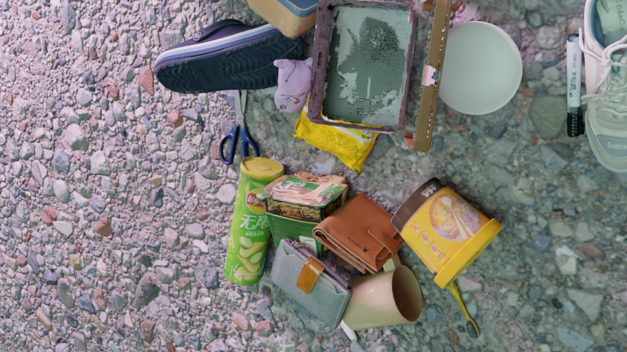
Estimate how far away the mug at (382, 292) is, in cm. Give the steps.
Edge pixels: (345, 309), (422, 308)
Physical size: about 11.8 cm
Apparent size = sqrt((422 - 345)^2 + (309 - 308)^2) = 77 px
Focal length: about 590 px
Distance from the camera = focal length * physical size / apparent size = 590 * 11.8 / 77 = 90.4 cm
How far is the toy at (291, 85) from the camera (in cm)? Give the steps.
Edge pixels: (293, 59), (293, 112)
Physical size: about 8.1 cm
Apparent size = 112 - 59 = 53 px
Distance from the camera = focal length * physical size / apparent size = 590 * 8.1 / 53 = 90.2 cm
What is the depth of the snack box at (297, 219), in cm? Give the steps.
Edge pixels: (257, 196), (346, 196)
Physical size: about 13.8 cm
Apparent size = 346 - 257 = 89 px
Distance from the camera = focal length * physical size / apparent size = 590 * 13.8 / 89 = 91.5 cm
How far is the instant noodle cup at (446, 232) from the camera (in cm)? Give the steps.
Edge pixels: (408, 197), (474, 261)
Physical size: about 12.7 cm
Apparent size = sqrt((474 - 408)^2 + (261 - 197)^2) = 92 px
Distance from the camera = focal length * physical size / apparent size = 590 * 12.7 / 92 = 81.4 cm
